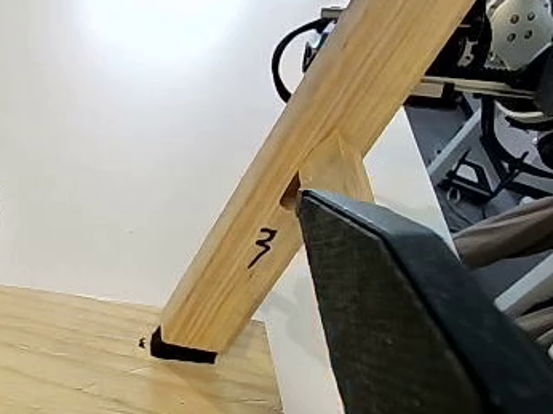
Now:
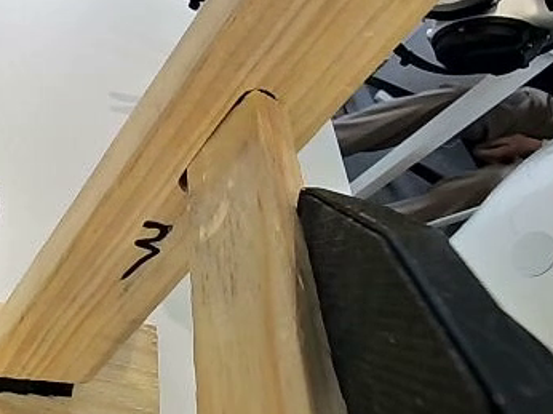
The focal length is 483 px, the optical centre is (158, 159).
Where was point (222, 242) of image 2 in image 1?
hidden
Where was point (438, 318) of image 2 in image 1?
on the gripper
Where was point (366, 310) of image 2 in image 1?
on the gripper
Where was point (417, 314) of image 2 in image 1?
on the gripper
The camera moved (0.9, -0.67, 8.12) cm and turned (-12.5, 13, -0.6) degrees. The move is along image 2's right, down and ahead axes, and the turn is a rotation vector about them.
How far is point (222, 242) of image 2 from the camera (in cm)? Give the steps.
Match in image 1: hidden, so can't triangulate
Depth by eye ≈ 10.2 cm
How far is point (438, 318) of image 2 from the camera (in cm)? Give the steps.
Match in image 1: it moves with the camera, so can't triangulate
Depth by eye ≈ 5.8 cm
